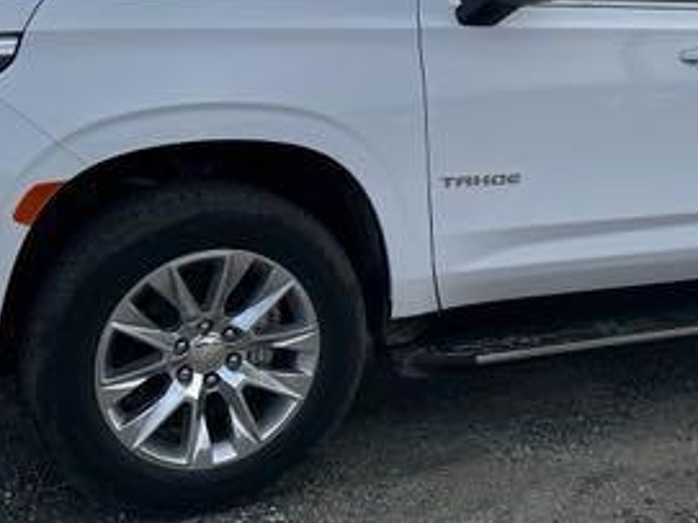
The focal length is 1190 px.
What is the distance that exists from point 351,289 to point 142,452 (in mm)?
677

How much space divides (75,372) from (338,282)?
2.31ft

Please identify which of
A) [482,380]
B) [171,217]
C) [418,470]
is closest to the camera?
[171,217]

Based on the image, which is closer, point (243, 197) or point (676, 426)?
point (243, 197)

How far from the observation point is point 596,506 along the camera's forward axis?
11.3 feet

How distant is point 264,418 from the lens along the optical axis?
3392 millimetres

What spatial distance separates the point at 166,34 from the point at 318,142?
0.48m

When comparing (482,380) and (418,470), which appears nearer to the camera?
(418,470)

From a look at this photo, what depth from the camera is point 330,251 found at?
330 centimetres

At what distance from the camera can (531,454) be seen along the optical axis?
3.78 meters

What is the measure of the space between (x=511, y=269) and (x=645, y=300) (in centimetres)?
55

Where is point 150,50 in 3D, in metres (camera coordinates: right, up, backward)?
(-0.49, 0.53, -3.04)

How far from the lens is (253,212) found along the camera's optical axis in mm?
3191

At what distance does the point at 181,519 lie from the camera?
3.38m

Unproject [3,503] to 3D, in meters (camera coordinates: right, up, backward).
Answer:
(-0.93, -0.65, -3.50)

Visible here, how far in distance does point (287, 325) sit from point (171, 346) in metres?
0.31

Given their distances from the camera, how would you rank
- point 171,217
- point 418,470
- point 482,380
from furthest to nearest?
point 482,380, point 418,470, point 171,217

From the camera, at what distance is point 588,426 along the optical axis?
157 inches

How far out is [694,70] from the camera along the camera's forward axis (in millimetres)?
3605

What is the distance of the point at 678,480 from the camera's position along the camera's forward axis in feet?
11.8

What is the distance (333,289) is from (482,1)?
90 centimetres

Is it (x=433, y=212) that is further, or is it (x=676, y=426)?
(x=676, y=426)

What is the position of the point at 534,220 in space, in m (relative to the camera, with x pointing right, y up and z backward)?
(0.55, 0.12, -3.50)
